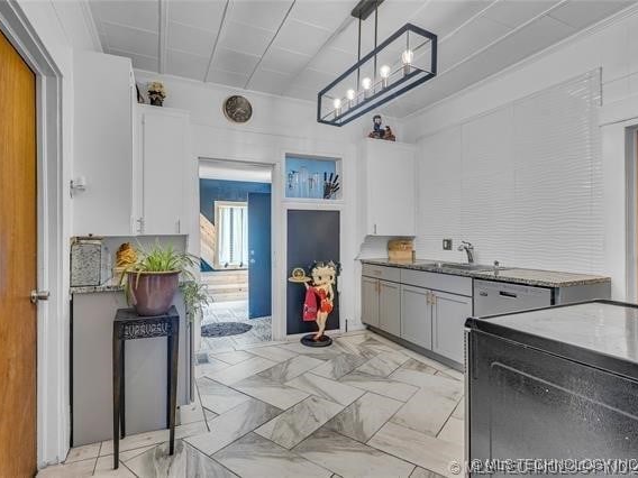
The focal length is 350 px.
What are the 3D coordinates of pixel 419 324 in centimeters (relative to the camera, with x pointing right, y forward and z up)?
(103, 366, -88)

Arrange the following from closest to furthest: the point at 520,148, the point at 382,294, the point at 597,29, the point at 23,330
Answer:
the point at 23,330 < the point at 597,29 < the point at 520,148 < the point at 382,294

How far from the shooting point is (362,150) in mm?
4379

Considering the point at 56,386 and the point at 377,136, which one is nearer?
the point at 56,386

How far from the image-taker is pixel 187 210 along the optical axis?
3.38 meters

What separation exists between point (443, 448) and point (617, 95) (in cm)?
280

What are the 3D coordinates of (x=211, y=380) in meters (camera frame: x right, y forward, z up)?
(-0.92, 3.03, -1.22)

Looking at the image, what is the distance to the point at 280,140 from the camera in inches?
162

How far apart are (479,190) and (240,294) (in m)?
4.81

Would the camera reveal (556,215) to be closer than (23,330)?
No

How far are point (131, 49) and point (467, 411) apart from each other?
3611 millimetres

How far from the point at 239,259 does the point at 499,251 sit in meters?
5.41

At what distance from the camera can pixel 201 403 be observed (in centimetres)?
263

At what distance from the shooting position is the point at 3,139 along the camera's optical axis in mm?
1478

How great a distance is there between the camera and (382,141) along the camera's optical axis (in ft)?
14.3

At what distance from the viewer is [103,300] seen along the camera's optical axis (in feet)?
7.07

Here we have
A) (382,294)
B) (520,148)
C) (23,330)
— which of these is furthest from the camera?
(382,294)

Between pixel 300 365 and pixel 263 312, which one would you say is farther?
pixel 263 312

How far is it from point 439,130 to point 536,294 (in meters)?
2.40

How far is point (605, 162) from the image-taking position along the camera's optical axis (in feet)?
8.93

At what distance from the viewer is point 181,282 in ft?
7.95

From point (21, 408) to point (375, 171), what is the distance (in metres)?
3.78

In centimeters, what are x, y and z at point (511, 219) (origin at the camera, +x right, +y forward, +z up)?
(188, 348, 19)
